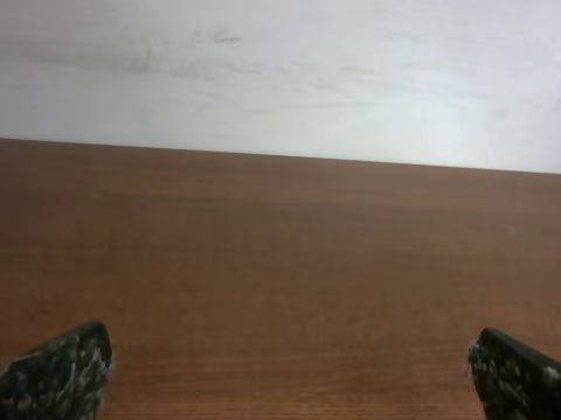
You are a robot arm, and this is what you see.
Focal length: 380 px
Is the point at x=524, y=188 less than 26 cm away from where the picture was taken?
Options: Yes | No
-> No
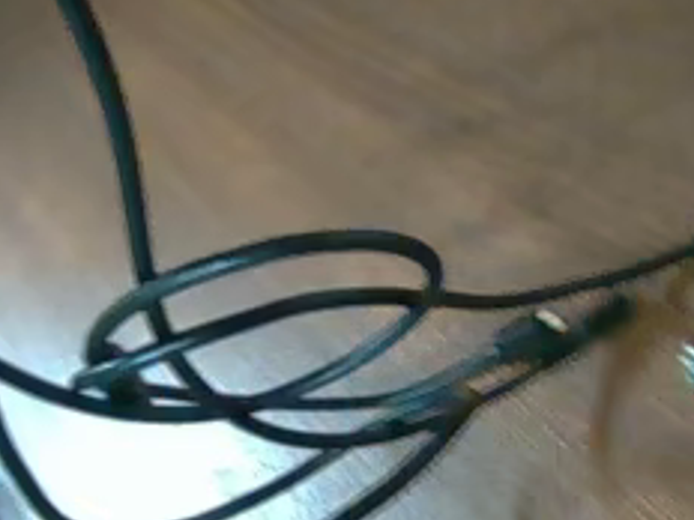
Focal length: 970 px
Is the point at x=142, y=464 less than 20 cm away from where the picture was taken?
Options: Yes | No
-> No
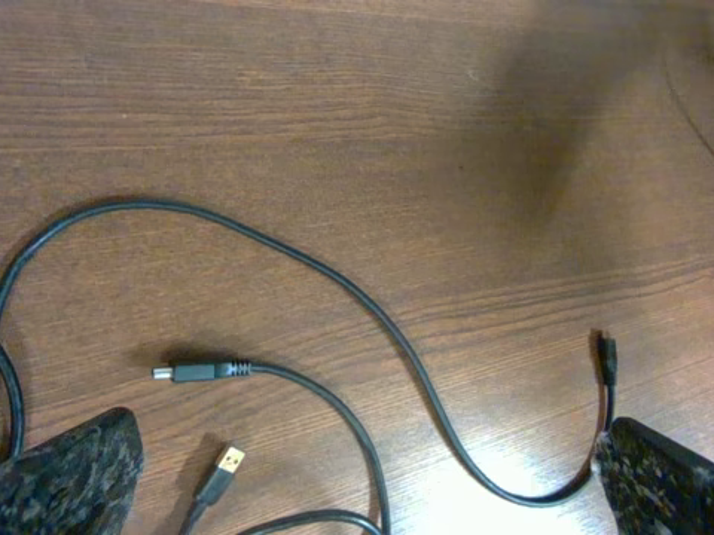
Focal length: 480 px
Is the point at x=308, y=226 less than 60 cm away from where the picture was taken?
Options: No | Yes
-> Yes
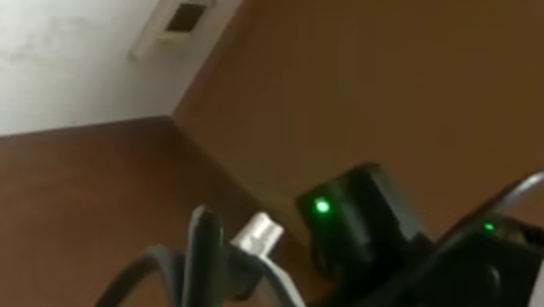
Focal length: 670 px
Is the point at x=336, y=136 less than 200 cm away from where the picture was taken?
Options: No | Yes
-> Yes
